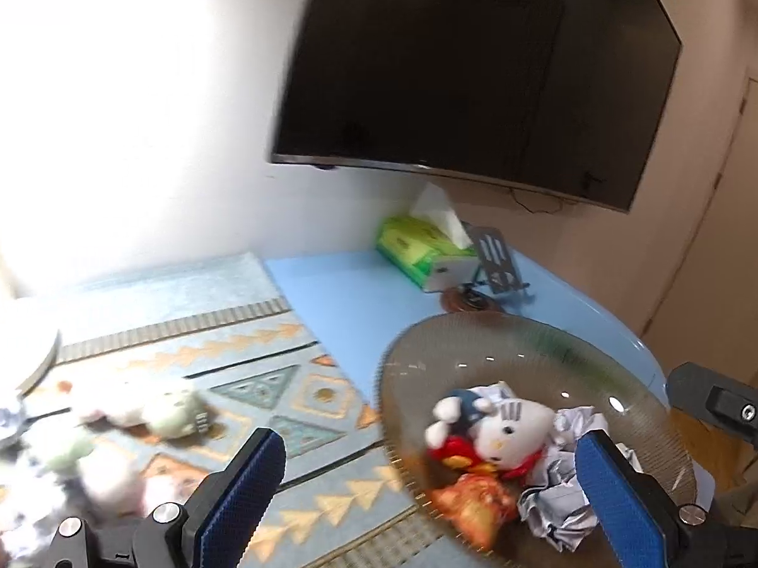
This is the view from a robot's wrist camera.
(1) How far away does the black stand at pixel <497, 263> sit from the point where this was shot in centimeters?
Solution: about 49 centimeters
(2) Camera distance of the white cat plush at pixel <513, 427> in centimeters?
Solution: about 26 centimeters
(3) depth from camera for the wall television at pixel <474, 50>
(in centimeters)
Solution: about 38 centimeters
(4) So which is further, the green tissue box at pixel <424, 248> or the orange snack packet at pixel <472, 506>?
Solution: the green tissue box
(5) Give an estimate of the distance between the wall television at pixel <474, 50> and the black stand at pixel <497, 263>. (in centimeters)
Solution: about 28 centimeters
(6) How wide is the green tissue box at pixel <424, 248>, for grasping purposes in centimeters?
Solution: about 8 centimeters
